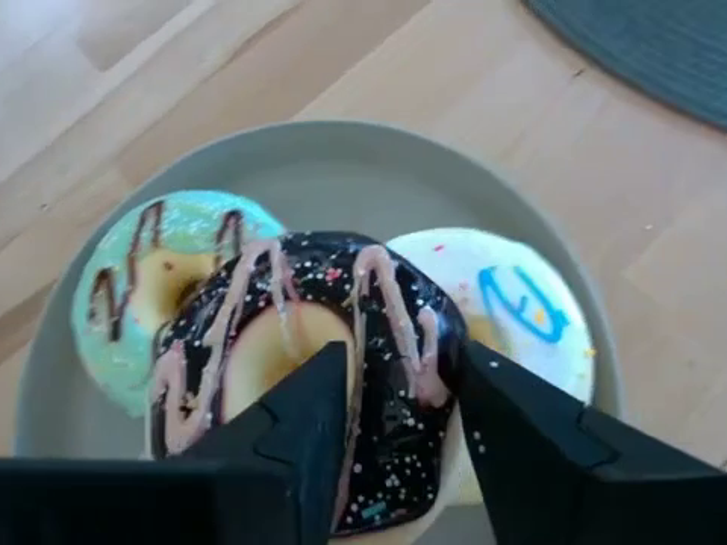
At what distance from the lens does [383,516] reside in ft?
0.327

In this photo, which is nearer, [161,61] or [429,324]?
[429,324]

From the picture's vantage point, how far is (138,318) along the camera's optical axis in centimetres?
15.3

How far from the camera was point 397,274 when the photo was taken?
0.365 feet

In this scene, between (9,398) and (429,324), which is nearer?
(429,324)

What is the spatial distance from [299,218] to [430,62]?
0.107 m

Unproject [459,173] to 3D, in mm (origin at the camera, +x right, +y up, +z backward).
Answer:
(39, 41, -203)

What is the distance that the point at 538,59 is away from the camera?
0.784ft

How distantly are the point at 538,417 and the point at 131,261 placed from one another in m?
0.138

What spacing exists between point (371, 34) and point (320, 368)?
0.216 meters

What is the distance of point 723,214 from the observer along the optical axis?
0.692ft

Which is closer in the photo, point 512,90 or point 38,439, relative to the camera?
point 38,439

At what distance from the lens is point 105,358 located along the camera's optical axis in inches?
5.86

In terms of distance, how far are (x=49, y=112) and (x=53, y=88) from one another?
15 millimetres

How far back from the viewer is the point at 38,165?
237 millimetres

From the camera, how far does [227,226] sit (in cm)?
16.9

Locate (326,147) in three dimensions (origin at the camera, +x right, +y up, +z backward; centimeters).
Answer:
(-1.6, 5.3, -20.8)

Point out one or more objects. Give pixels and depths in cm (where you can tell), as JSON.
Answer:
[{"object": "cream donut", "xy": [527, 303]}, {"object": "chocolate-sprinkled donut", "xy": [306, 326]}, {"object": "pale-green donut", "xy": [143, 280], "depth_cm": 15.8}]
